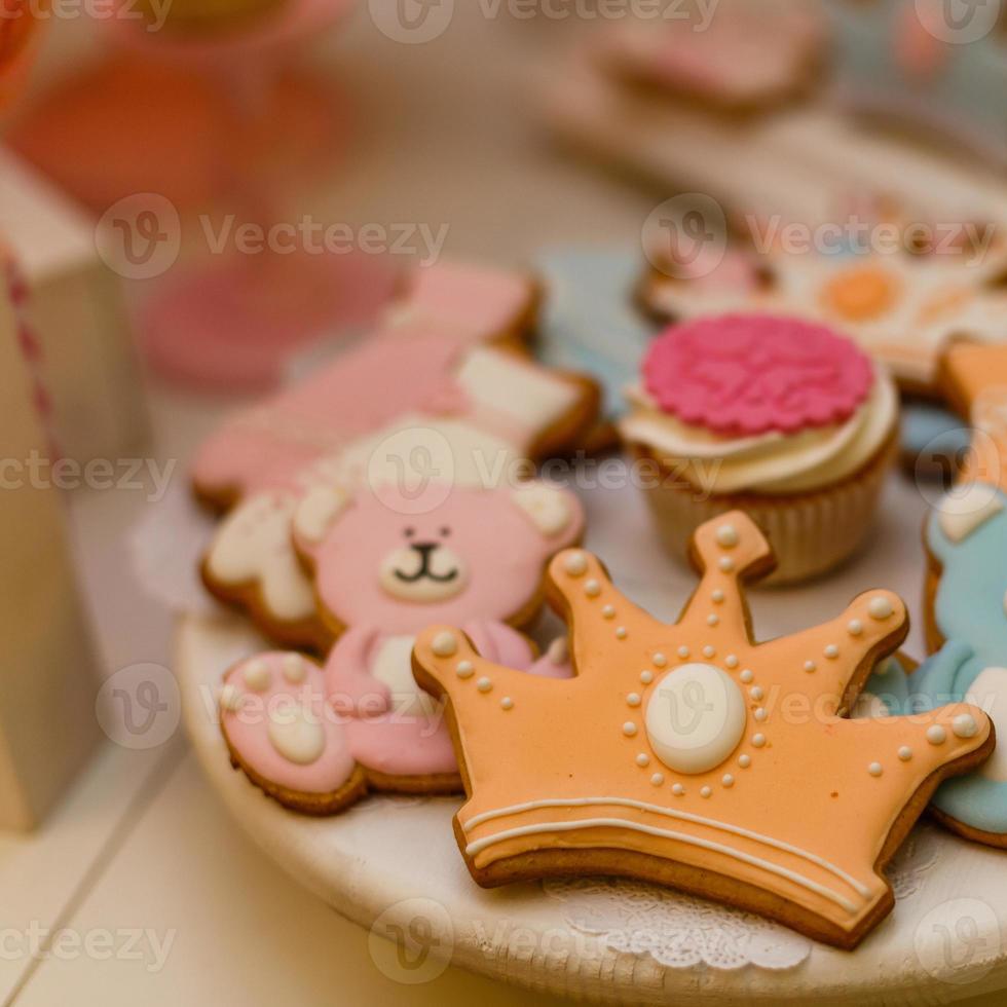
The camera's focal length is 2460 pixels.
The distance of the crown shaped cookie at (700, 748) from the white frosting swirl at (765, 449) is about 8cm.
The z-distance from the camera to the crown shaped cookie at (700, 748) is 45cm.
The range from the camera to the pink teddy bear cookie at (379, 628) is 49cm.
